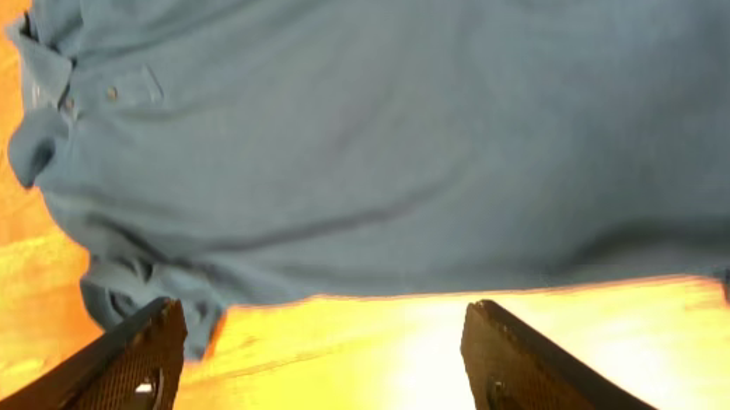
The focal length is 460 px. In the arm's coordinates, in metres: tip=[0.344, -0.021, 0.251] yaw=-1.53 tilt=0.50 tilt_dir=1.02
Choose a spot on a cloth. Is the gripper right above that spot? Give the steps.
Cloth: at (372, 101)
Spot straight below the gripper: (474, 154)
Gap right in the picture ≈ -0.080 m
Gap up in the picture ≈ 0.036 m
Picture right, in the arm's axes = (cos(yaw), sin(yaw)) = (cos(-1.53), sin(-1.53)) = (0.041, -0.999)
Picture up, in the arm's axes = (-sin(yaw), cos(yaw)) = (0.999, 0.041)
Move = gap right × picture right + gap up × picture up = -0.080 × (0.041, -0.999) + 0.036 × (0.999, 0.041) = (0.033, 0.081) m
Goal = tip + move = (0.344, -0.021) + (0.033, 0.081) = (0.377, 0.060) m
Distance to move = √(0.033² + 0.081²) = 0.087 m
Lined up (within 0.02 m)? 0.087 ≥ 0.02, so no
